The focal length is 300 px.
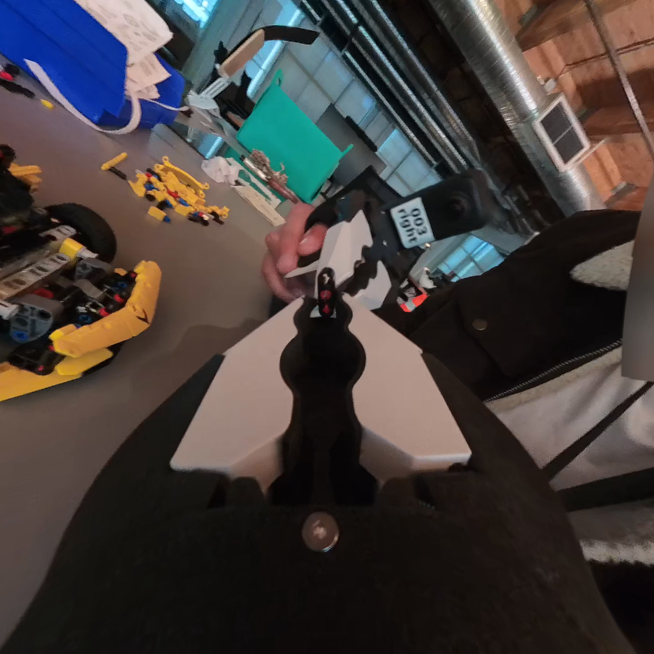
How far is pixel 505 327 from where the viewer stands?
31.9 cm

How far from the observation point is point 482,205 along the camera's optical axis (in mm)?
223

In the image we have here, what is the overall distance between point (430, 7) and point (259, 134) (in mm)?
4256

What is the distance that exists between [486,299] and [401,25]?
5.69 m

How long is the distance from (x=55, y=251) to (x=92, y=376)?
7.5cm

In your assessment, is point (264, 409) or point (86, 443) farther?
point (86, 443)

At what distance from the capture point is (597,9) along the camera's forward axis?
2078mm

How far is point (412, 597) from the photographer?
4.3 cm

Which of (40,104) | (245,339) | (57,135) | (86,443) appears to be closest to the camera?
(245,339)

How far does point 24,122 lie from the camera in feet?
0.92

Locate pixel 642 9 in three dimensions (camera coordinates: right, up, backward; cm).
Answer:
(258.3, 259.5, -239.8)

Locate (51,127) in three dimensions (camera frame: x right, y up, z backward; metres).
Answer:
(-0.285, 0.207, -0.307)

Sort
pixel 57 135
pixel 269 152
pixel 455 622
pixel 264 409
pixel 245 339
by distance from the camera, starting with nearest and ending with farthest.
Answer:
pixel 455 622 < pixel 264 409 < pixel 245 339 < pixel 57 135 < pixel 269 152

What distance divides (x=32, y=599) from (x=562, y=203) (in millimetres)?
5022

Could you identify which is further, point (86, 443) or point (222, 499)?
point (86, 443)

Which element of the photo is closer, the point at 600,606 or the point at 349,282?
the point at 600,606

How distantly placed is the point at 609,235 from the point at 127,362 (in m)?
0.45

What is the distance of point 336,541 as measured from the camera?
1.98 inches

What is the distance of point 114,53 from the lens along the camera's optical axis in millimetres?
340

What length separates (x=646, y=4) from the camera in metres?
2.35

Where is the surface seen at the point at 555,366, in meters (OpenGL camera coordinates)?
(0.217, -0.037, -0.281)

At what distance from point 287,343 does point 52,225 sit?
0.568ft

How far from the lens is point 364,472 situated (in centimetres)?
23.2
